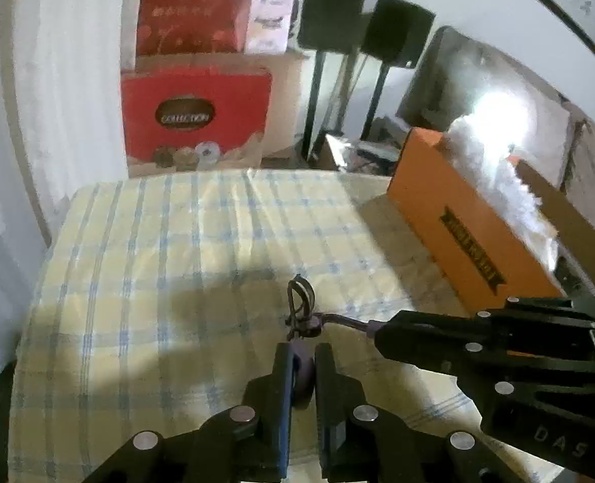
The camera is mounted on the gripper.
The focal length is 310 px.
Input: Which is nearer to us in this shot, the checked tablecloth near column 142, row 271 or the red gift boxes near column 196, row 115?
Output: The checked tablecloth.
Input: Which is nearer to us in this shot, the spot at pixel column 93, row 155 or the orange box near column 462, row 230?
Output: The orange box near column 462, row 230.
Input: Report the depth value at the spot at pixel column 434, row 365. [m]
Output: 0.114 metres.
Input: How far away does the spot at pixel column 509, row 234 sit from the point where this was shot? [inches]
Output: 8.0 inches.
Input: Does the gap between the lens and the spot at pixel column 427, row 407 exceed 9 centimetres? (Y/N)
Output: Y.
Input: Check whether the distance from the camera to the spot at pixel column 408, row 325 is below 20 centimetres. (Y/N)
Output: Y.
